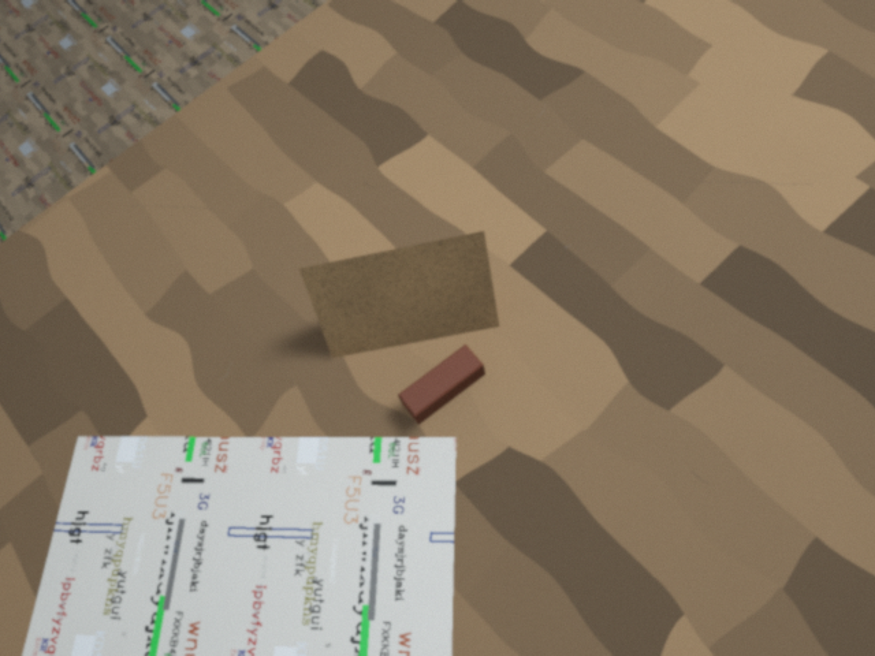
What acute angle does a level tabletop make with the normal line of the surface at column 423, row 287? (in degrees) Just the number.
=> 24
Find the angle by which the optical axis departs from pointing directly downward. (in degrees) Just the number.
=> 26
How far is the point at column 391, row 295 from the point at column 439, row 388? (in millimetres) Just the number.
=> 75
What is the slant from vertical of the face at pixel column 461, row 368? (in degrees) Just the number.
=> 89
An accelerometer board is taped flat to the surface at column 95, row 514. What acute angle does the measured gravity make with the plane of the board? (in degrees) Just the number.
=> 90
